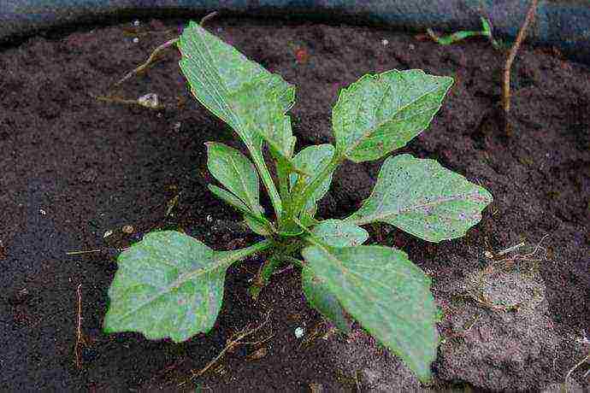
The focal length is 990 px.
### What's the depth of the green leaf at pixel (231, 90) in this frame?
approx. 0.488 metres

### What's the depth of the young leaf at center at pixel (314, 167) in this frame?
approx. 0.503 metres

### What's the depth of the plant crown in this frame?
approx. 0.482 metres

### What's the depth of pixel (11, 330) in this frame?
approx. 0.484 metres

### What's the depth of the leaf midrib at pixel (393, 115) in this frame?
approx. 0.472 metres

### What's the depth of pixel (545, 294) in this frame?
approx. 0.520 metres

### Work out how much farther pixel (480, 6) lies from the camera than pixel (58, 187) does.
approx. 0.122 metres

